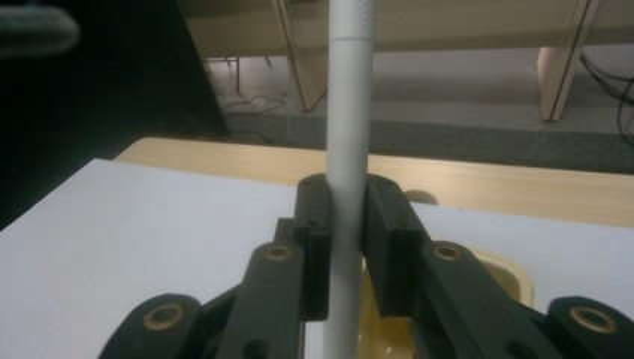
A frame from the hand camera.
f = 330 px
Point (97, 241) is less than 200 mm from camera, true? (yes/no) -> No
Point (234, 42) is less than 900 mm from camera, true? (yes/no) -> No
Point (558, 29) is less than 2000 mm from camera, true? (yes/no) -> Yes
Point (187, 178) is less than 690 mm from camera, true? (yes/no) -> Yes
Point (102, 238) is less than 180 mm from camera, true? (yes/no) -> No
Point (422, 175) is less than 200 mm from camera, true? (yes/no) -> No
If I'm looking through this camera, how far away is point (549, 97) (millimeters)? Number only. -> 1380
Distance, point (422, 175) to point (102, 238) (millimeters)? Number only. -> 412
